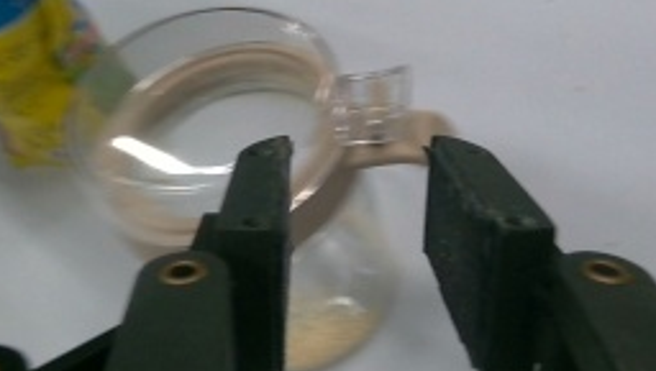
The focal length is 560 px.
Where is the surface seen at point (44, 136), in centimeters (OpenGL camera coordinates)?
(-14.0, 2.4, -27.1)

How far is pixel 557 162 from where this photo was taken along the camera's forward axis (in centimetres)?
24.1

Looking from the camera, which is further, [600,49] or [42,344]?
[600,49]

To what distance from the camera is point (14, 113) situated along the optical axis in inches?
10.01

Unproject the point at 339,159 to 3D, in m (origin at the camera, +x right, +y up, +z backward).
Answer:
(0.003, 0.006, -0.136)

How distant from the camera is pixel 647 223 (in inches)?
8.45

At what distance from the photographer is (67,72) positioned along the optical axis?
0.827ft

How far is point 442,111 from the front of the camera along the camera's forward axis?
0.27 meters

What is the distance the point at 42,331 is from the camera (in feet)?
0.80

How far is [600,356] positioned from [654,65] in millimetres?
250

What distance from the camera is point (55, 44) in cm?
24.1

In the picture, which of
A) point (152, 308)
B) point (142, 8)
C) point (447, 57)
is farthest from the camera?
point (142, 8)

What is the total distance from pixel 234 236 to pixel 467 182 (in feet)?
0.12

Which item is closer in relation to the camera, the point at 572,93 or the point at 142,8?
the point at 572,93

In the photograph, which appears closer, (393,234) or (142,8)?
(393,234)

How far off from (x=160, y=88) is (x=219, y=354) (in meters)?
0.14

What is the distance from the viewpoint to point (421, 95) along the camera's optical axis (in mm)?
282

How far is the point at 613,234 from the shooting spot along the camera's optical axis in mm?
215

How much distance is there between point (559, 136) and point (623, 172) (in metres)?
0.03

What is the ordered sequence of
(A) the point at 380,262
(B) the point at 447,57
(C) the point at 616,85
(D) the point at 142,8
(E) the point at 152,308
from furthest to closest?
(D) the point at 142,8
(B) the point at 447,57
(C) the point at 616,85
(A) the point at 380,262
(E) the point at 152,308

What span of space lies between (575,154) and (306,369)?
0.473 feet

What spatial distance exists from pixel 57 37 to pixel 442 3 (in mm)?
209

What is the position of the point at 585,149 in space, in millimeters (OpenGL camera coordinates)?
(111, 16, -242)
